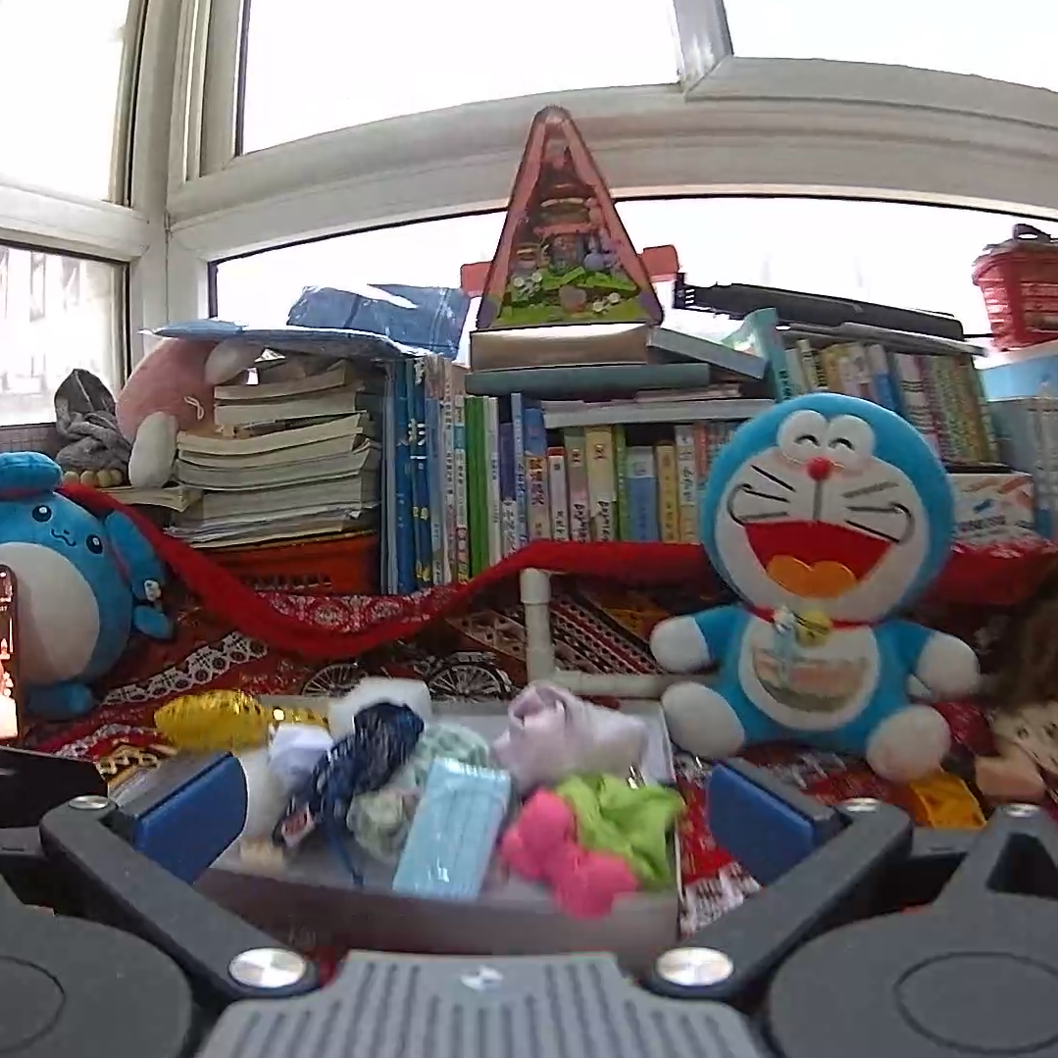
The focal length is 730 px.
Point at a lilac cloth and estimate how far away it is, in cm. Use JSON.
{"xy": [572, 729], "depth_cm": 35.3}
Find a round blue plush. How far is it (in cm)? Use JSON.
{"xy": [42, 567], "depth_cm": 55.1}
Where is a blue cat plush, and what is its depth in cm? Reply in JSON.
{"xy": [817, 586], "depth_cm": 42.0}
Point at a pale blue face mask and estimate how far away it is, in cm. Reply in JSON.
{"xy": [449, 827], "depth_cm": 33.1}
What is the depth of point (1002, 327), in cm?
58.0
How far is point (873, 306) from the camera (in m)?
0.60
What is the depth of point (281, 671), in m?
0.65
